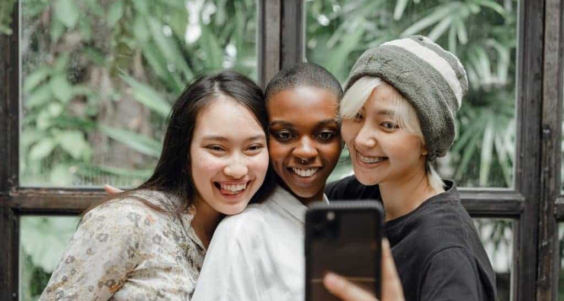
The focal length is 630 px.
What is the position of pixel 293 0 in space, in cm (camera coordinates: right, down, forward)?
(3, -38, 157)

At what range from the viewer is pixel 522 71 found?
62.1 inches

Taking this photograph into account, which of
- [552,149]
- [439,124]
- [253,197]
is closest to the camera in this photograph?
[439,124]

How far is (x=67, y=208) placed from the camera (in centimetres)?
158

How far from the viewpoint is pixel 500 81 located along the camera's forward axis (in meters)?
1.60

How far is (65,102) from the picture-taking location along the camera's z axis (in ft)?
5.34

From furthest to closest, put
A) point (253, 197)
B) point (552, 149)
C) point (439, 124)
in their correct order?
point (552, 149)
point (253, 197)
point (439, 124)

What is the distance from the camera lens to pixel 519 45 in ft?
5.19

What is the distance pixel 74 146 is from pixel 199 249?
23.4 inches

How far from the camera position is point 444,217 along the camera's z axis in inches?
40.9

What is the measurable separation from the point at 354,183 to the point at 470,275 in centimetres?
46

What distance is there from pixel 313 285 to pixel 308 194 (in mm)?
537

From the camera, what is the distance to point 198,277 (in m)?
1.17

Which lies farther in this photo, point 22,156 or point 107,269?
point 22,156

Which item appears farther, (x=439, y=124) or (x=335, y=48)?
(x=335, y=48)

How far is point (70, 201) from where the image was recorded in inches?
62.3

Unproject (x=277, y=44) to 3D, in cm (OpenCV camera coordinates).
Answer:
(-1, -27, 157)

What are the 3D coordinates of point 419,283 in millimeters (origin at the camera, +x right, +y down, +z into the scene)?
(217, 209, 990)

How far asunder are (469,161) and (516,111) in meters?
0.17

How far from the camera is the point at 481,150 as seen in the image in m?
1.61

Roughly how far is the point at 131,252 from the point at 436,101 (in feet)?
1.93

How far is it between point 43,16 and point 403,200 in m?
1.05
